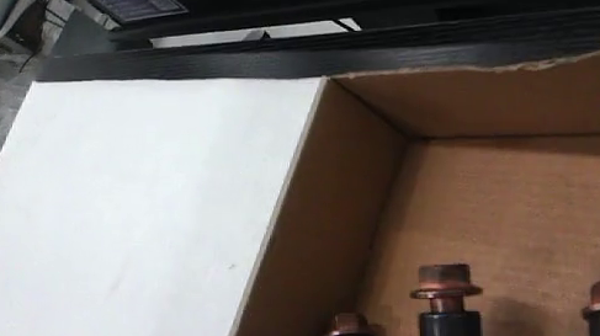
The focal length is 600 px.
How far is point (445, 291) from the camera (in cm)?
17.3
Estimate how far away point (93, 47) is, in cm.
144.3
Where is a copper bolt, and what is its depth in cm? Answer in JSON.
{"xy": [445, 283], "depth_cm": 17.4}
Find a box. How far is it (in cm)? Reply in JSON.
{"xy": [559, 175], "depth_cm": 19.8}
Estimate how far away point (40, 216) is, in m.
0.475
